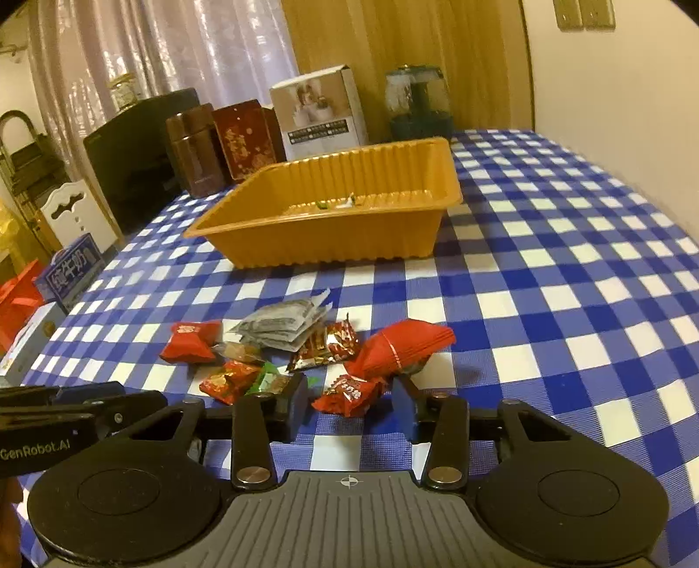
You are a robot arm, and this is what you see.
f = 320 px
The distance between the camera and the spot at (184,368) comes out to 24.4 centimeters.
From the viewpoint of this photo, the big red foil bag at (404,345) is 16.3 centimeters away.
The range from the camera to the spot at (517,118) is 58.4 centimeters.
